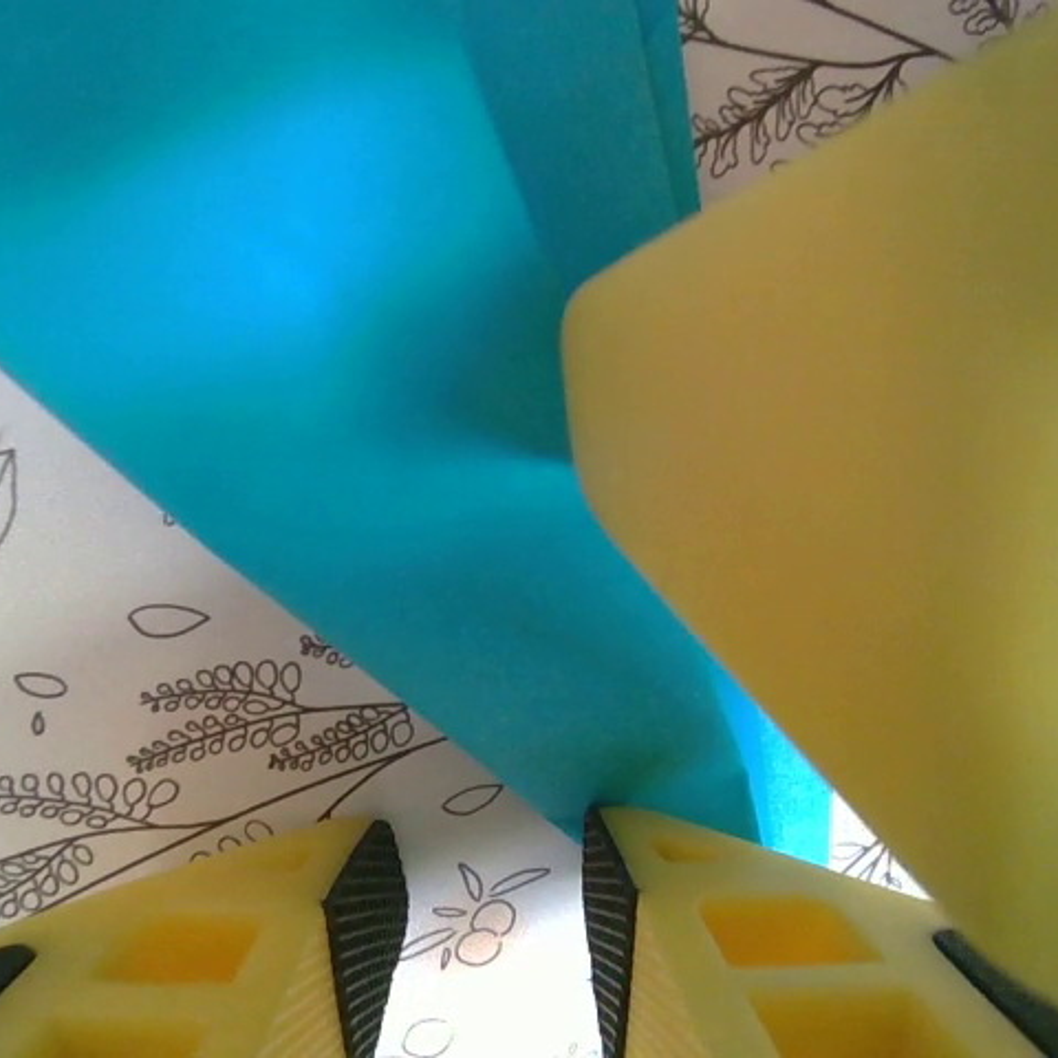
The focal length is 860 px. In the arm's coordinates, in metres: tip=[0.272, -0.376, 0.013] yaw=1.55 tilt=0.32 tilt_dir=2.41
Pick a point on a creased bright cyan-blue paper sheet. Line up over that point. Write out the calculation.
Creased bright cyan-blue paper sheet: pixel (241, 230)
Where the gripper would land: (482, 844)
Gap right in the picture ≈ -0.021 m
Gap up in the picture ≈ 0.064 m
Picture right, in the arm's axes = (cos(yaw), sin(yaw)) = (cos(1.55), sin(1.55)) = (0.021, 1.000)
Picture up, in the arm's axes = (-sin(yaw), cos(yaw)) = (-1.000, 0.021)
Move = gap right × picture right + gap up × picture up = -0.021 × (0.021, 1.000) + 0.064 × (-1.000, 0.021) = (-0.064, -0.020) m
New position = tip + move = (0.272, -0.376) + (-0.064, -0.020) = (0.208, -0.396) m
Length of the move = √((-0.064)² + (-0.020)²) = 0.067 m
Lined up to begin with (within 0.02 m)? 0.067 ≥ 0.02, so no
